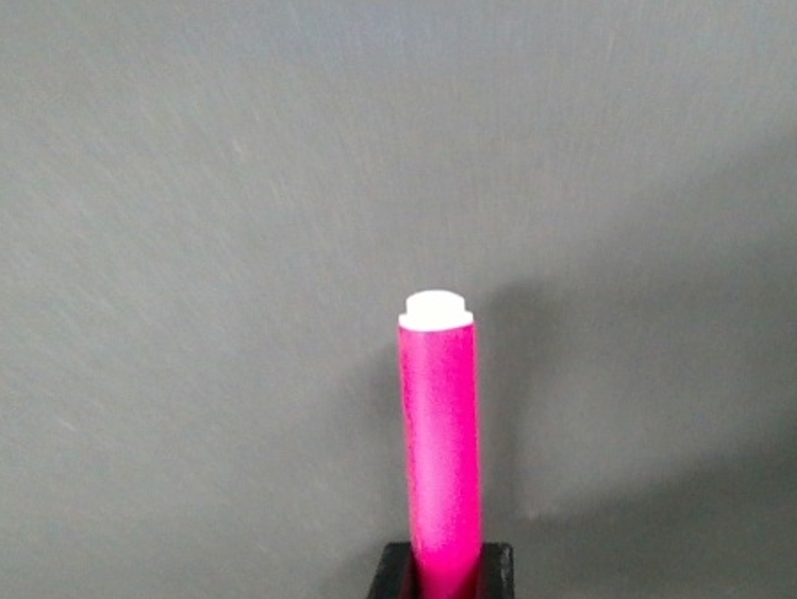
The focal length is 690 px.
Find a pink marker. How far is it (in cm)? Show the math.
Location: (438, 452)
Endpoints: (411, 532), (480, 530)
Size in the image = sqrt((480 - 411)^2 + (532 - 530)^2) = 69 px
Actual size: about 1.4 cm
Distance from the camera = focal length * actual size / size in the image = 690 * 1.4 / 69 = 14.0 cm
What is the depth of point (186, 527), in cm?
18.0
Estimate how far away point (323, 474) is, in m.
0.178
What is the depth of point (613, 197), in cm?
17.0
